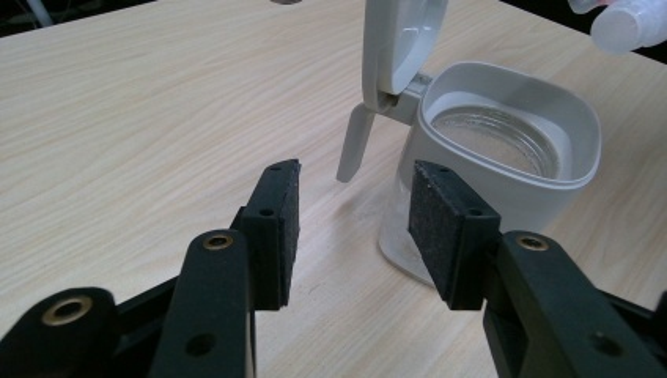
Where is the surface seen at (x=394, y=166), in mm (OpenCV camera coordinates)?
(47, -18, 268)

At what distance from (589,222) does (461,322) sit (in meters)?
0.133

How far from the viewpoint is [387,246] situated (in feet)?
0.691

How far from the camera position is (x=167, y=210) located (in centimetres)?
22.9

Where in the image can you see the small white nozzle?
(622, 25)

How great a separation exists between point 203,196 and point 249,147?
5.6 cm

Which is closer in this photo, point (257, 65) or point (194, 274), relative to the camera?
point (194, 274)

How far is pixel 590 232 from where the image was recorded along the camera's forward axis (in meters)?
0.239

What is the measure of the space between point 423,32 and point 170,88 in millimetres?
242

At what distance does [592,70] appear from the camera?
38.5 centimetres

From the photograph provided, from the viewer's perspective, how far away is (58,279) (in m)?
0.194

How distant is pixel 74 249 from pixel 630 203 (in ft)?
1.274

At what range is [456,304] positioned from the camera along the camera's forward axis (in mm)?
86

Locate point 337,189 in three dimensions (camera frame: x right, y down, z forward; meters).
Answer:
(0.003, 0.000, 0.249)

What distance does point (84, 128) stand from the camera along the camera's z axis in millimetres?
273

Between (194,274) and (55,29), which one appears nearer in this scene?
(194,274)

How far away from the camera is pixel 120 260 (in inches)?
8.03

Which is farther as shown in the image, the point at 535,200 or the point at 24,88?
the point at 24,88
